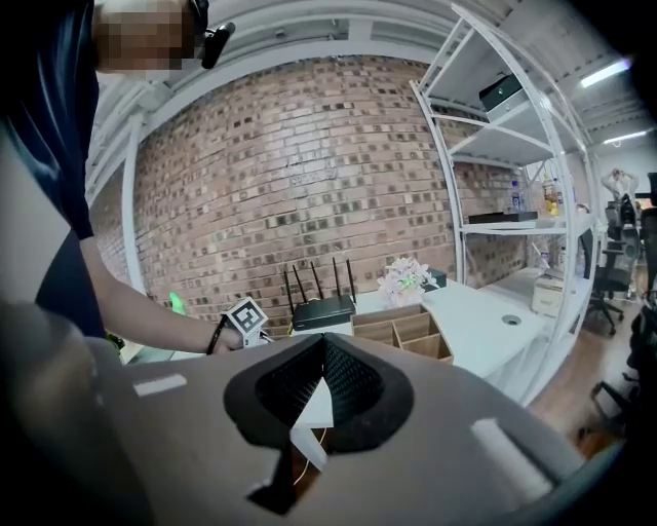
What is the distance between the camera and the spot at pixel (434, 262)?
about 29.9 in
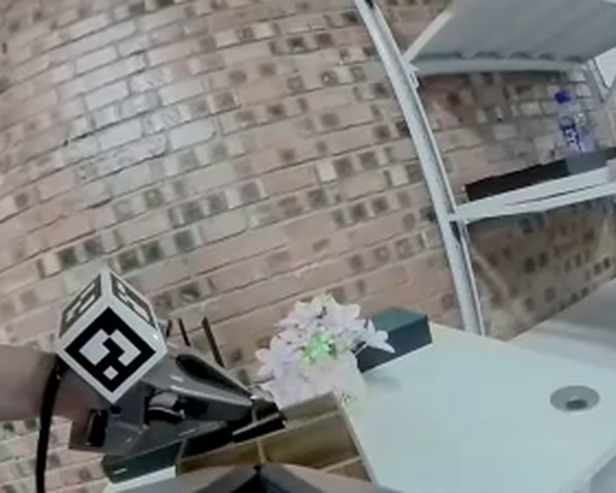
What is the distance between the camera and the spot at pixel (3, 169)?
about 25.3 in
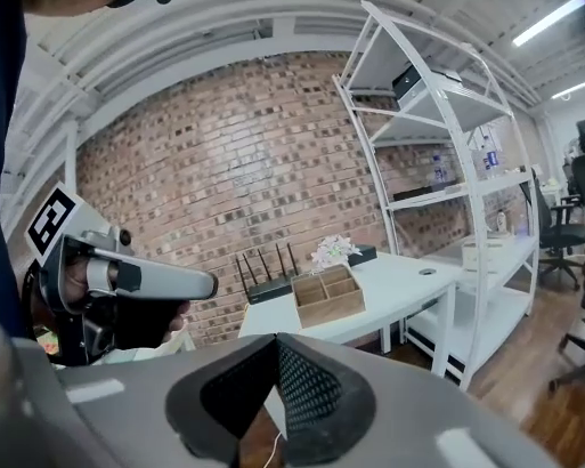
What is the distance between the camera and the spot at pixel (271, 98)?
about 38.6 in
